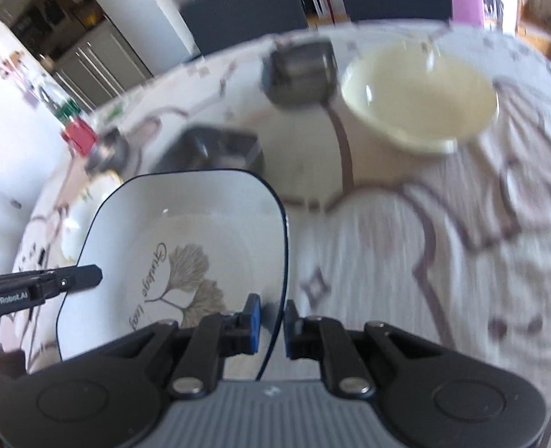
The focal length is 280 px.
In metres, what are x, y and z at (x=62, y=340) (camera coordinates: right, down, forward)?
(-0.159, 0.084, 0.151)

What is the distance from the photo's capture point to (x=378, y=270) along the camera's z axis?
233mm

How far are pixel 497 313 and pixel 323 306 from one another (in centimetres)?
16.1

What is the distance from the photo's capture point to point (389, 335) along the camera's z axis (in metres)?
0.08

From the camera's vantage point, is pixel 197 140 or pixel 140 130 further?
pixel 140 130

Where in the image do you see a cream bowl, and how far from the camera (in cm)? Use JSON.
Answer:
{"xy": [419, 96], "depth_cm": 31.4}

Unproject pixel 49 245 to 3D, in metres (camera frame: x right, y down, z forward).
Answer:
(-0.458, 0.035, 0.433)

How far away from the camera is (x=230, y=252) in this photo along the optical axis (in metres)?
0.18

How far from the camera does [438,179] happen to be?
25.4 cm

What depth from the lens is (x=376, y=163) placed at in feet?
0.94

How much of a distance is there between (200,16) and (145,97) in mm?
433

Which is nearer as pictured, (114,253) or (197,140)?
(114,253)

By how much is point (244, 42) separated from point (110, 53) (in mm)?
1883

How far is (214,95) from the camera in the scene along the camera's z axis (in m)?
0.46

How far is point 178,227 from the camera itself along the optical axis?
0.638 ft

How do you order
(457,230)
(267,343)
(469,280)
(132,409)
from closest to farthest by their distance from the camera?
(132,409), (267,343), (469,280), (457,230)

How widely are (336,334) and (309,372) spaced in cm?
15.1

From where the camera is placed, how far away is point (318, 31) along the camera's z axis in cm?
47.0

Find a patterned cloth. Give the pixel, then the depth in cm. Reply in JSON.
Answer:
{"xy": [423, 248], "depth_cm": 22.8}
